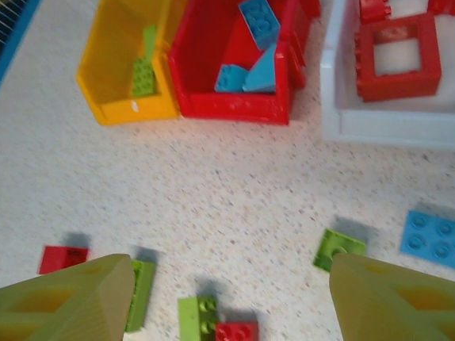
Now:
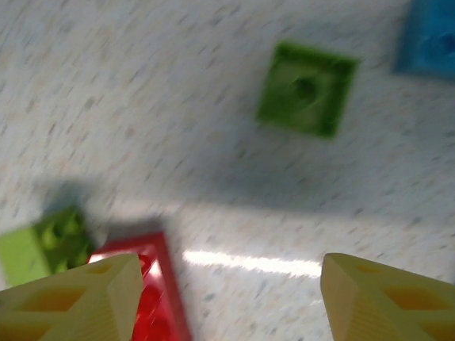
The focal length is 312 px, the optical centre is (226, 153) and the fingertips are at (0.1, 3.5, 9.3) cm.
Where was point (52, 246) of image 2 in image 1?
[203, 310]
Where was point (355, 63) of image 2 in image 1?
[365, 244]
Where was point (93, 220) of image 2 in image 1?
[221, 305]
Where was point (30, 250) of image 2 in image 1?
[193, 309]
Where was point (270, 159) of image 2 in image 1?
[322, 291]
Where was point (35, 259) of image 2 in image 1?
[194, 315]
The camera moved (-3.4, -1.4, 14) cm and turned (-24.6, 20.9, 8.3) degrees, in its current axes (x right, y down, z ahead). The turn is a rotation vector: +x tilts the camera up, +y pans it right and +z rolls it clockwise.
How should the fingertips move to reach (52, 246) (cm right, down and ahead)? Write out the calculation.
Match in image 1: (203, 310)
Lens distortion: small
Corrected for the turn = (203, 310) rotated by (24.6, -20.9, -8.3) degrees = (102, 180)
Parallax in y = 180 - 246 = -66 px
Pixels from centre = 180 - 153 = 27 px
Depth = (focal length * move down - pixels from centre * move ahead) / parallax = (312 * (-1.4) - 27 * 14) / (-66) = (-436.8 - 378) / (-66) = -814.8 / (-66) = 12.3 cm
Right of the camera = (x - centre x) * depth / focal length = (52 - 226) * 12.3 / 312 = -6.9 cm
Down from the camera = (y - centre y) * depth / focal length = (246 - 153) * 12.3 / 312 = 3.7 cm
Offset = (right, down, depth) - fingertips = (-6.9, 3.7, 12.3) - (0.1, 3.5, 9.3) = (-7.0, 0.2, 3.0) cm
If I closed now, would that point be between the fingertips? no
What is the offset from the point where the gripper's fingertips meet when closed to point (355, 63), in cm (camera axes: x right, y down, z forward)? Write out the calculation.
Match in image 1: (365, 244)
Lens distortion: small
Corrected for the turn = (365, 244) rotated by (24.6, -20.9, -8.3) degrees = (241, 93)
Parallax in x = 241 - 355 = -114 px
Pixels from centre = 241 - 226 = 15 px
Depth = (focal length * move right - pixels from centre * move ahead) / parallax = (312 * (-3.4) - 15 * 14) / (-114) = (-1060.8 - 210) / (-114) = -1270.8 / (-114) = 11.1 cm
Right of the camera = (x - centre x) * depth / focal length = (355 - 226) * 11.1 / 312 = 4.6 cm
Down from the camera = (y - centre y) * depth / focal length = (63 - 153) * 11.1 / 312 = -3.2 cm
Offset = (right, down, depth) - fingertips = (4.6, -3.2, 11.1) - (0.1, 3.5, 9.3) = (4.5, -6.7, 1.8) cm
If I closed now, would that point be between the fingertips? no
